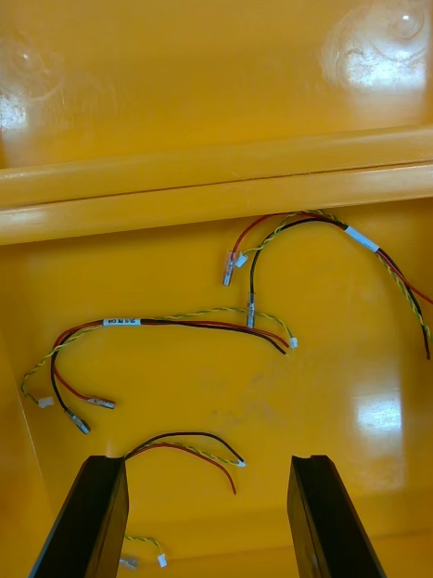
the camera and the spot at x=336, y=430 less than 600 millimetres apart? Answer yes or no.
Yes
Please estimate how far the spot at x=405, y=524 lies from the spot at x=413, y=419. Use mm. Leave out the unit.
98
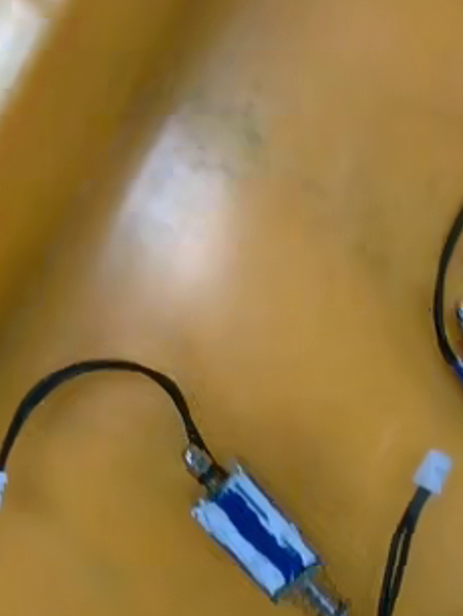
the camera and the spot at x=137, y=13 less than 83 millimetres apart? Answer yes or no.
No
Please estimate how far the spot at x=331, y=180 lies from the spot at x=363, y=198. Use mm. Leave out the unit.
8
